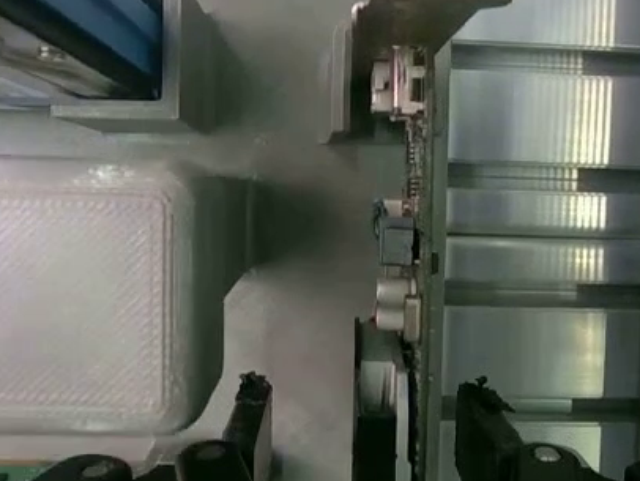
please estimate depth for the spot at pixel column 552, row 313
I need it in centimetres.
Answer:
21.1cm
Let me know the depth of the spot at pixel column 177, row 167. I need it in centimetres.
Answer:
6.5cm
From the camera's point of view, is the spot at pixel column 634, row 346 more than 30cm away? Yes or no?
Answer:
No
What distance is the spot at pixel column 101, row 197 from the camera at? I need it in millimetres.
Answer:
62mm
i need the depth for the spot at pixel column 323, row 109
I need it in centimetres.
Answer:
19.9cm
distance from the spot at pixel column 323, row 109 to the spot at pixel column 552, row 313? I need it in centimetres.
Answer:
10.4cm
